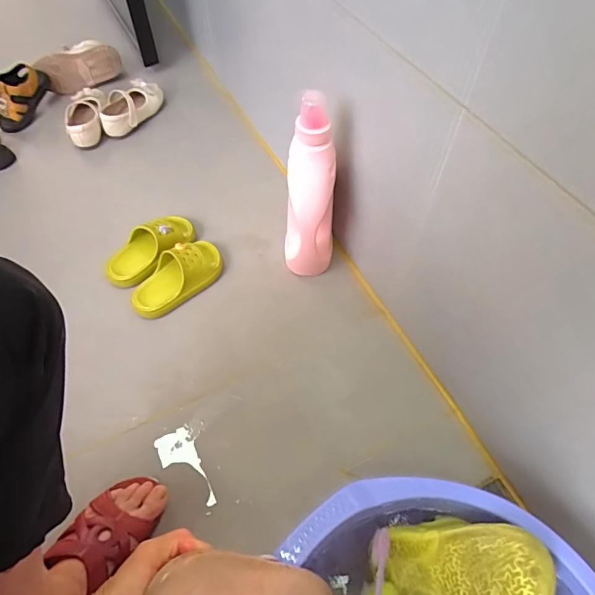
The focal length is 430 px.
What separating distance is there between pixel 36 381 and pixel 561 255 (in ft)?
1.48

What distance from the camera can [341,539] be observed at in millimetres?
463

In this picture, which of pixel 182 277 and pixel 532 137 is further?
pixel 182 277

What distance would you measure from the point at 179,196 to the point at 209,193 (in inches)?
2.91

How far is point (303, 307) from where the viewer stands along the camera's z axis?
74.7 cm

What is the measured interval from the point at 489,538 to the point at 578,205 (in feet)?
1.01

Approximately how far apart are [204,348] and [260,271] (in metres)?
0.18

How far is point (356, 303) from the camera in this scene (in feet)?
2.42

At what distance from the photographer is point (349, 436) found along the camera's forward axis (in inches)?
25.41

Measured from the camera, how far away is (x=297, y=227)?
0.70 meters

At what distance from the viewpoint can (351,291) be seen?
2.467 feet

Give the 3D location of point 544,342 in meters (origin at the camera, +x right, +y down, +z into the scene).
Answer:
(0.254, 0.046, 0.444)

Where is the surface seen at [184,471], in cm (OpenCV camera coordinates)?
(-15.8, 24.3, 60.2)

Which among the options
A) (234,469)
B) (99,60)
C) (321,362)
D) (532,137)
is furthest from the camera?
(99,60)

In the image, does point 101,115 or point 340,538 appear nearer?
point 340,538

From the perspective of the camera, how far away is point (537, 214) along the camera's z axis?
406mm

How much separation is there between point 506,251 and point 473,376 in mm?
172

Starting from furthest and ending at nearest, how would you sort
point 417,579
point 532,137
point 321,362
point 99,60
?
point 99,60 > point 321,362 > point 417,579 > point 532,137

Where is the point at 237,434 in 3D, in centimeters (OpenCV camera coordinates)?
(-8.8, 20.1, 63.2)

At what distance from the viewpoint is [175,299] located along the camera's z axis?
0.73m

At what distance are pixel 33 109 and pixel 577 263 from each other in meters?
1.15

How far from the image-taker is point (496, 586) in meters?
0.39
